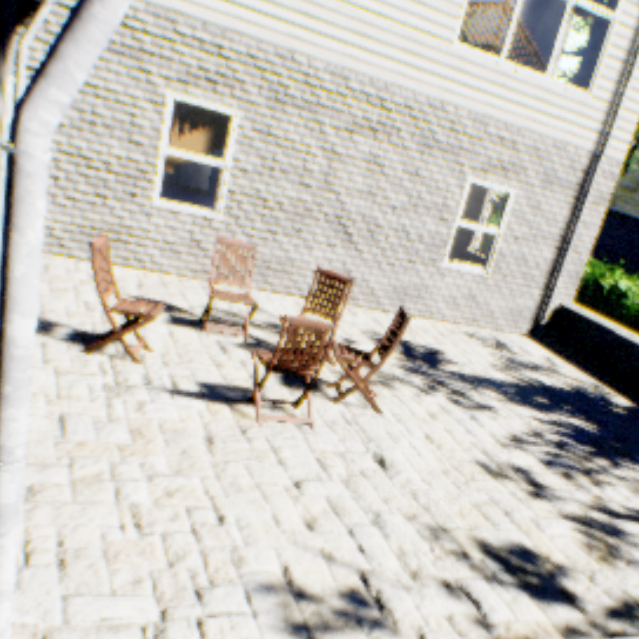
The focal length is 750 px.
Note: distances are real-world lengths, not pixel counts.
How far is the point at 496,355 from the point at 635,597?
7.17 meters

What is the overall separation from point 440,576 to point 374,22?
9245 millimetres

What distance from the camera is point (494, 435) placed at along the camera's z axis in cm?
867

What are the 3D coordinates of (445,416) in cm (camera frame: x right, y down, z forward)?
(153, 121, 891)

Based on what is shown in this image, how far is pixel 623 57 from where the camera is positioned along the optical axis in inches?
537

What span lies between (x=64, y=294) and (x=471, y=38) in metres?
13.7

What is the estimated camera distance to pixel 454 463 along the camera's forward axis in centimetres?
754

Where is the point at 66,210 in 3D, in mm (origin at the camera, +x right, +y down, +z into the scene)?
(-3498, -1396, 11653)

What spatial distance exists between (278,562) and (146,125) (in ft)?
26.6

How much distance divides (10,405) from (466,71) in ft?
38.0

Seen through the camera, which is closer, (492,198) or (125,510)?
(125,510)

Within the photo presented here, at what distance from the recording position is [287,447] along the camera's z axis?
7.01 m

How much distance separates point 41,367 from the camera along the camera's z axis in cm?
755

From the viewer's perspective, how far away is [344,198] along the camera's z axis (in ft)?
42.1

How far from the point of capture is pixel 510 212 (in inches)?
546

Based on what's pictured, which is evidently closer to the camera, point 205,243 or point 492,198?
point 205,243

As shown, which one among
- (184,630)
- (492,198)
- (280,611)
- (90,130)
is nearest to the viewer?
(184,630)

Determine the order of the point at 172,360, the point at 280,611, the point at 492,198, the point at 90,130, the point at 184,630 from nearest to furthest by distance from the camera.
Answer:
the point at 184,630 → the point at 280,611 → the point at 172,360 → the point at 90,130 → the point at 492,198

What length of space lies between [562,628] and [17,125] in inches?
180

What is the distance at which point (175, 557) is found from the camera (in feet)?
16.1

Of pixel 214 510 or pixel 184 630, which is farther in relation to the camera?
pixel 214 510

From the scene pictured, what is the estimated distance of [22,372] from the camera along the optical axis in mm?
2591

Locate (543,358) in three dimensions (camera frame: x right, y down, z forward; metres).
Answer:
(4.08, 0.75, 13.32)
